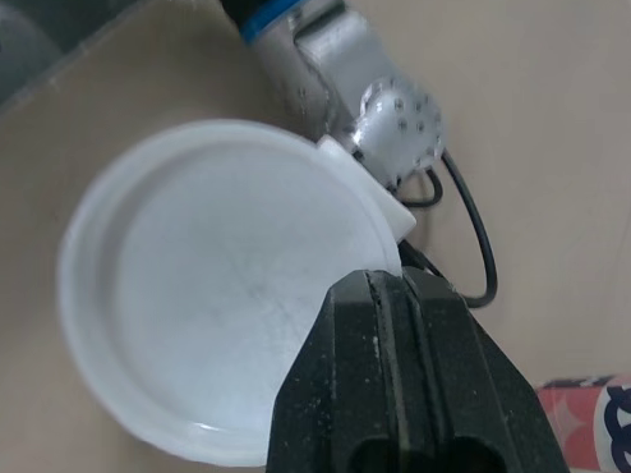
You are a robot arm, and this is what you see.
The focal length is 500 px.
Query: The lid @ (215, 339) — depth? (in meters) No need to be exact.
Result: 0.10 meters.
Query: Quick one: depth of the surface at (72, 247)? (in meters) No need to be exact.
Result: 0.09 meters.
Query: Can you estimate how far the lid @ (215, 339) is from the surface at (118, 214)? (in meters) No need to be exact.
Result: 0.03 meters.
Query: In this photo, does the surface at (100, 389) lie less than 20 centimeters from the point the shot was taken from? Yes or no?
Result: Yes.
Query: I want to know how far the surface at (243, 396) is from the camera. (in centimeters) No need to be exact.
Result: 10 centimeters.
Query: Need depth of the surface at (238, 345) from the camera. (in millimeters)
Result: 103 millimeters.
